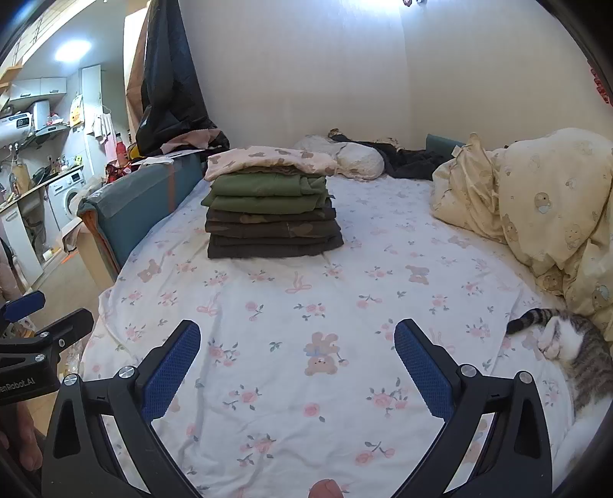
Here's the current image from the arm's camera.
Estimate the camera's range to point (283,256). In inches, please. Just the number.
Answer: 20.4
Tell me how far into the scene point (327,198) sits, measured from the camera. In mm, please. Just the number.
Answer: 520
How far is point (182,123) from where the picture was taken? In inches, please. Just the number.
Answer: 37.1
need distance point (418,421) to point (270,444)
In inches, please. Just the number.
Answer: 6.8
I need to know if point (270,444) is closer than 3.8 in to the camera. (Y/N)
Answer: N.
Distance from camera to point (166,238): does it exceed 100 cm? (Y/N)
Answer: N.
